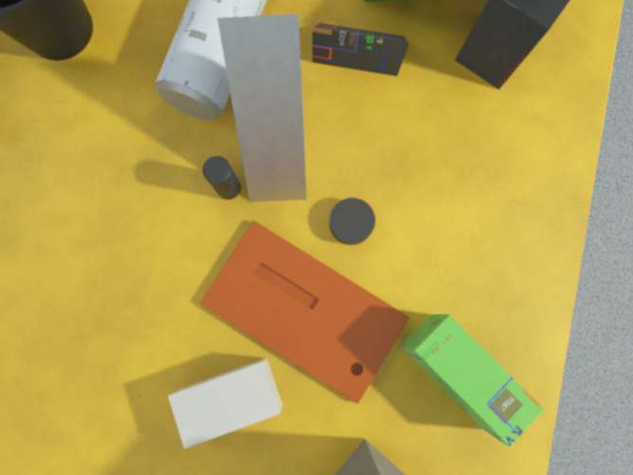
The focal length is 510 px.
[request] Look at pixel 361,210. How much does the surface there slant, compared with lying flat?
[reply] Approximately 0 degrees
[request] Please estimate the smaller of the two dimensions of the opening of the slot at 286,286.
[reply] Approximately 0.01 m
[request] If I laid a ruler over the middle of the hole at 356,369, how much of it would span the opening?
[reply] Approximately 0.01 m
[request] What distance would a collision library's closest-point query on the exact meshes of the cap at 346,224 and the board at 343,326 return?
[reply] Approximately 0.02 m
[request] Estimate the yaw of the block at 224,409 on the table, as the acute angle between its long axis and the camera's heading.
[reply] Approximately 68 degrees
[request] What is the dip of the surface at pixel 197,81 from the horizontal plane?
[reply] Approximately 22 degrees
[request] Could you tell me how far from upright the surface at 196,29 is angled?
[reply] Approximately 81 degrees
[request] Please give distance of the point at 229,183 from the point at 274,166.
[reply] Approximately 0.04 m
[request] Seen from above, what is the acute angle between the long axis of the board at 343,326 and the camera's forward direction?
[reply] Approximately 61 degrees
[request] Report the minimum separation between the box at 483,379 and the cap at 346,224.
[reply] Approximately 0.08 m
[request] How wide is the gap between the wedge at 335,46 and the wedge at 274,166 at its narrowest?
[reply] Approximately 0.04 m
